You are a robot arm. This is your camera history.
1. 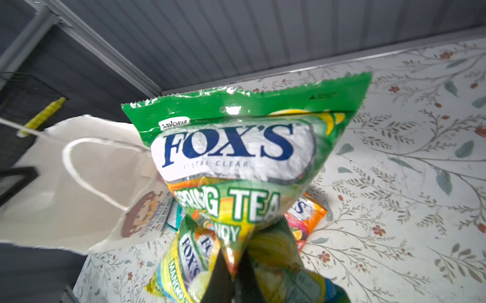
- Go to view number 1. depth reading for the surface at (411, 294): 22.4 centimetres
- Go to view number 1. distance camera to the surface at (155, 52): 59.1 centimetres
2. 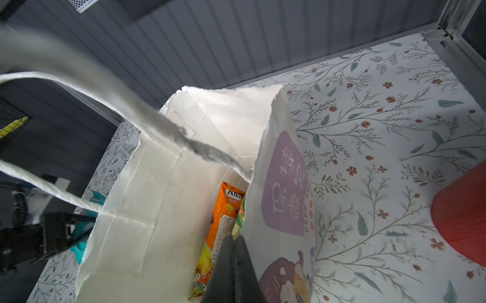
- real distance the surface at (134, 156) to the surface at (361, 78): 50.2 centimetres
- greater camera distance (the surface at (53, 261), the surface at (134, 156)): The surface at (53, 261)
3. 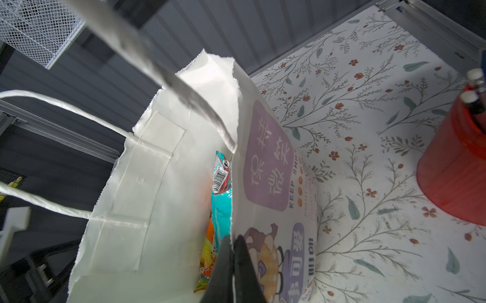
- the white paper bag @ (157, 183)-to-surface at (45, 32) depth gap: 13.0 centimetres
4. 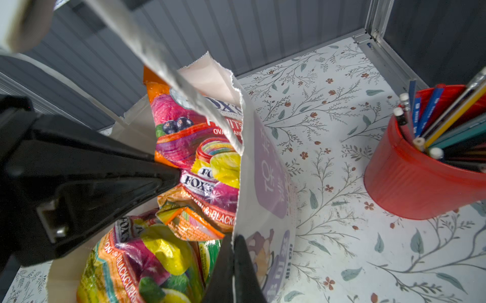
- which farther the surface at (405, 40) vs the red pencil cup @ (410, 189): The surface at (405, 40)
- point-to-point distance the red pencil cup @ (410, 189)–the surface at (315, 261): 16.7 centimetres
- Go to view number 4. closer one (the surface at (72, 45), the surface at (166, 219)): The surface at (166, 219)
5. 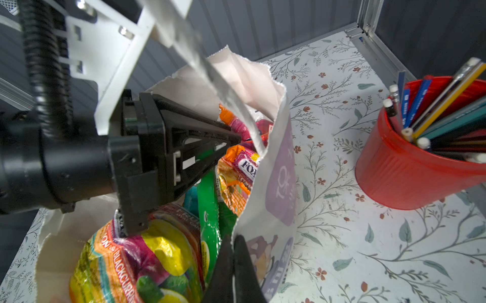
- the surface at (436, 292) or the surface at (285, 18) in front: The surface at (436, 292)
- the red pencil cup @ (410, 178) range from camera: 19.6 centimetres
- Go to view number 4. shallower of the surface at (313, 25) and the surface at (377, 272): The surface at (377, 272)
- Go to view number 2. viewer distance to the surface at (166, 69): 61.8 centimetres
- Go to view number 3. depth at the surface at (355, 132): 31.6 centimetres
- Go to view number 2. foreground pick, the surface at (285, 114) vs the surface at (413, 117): The surface at (285, 114)
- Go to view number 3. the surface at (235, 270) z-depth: 6.9 centimetres
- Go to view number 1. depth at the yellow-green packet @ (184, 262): 9.6 centimetres
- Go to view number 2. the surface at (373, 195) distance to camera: 29.3 centimetres
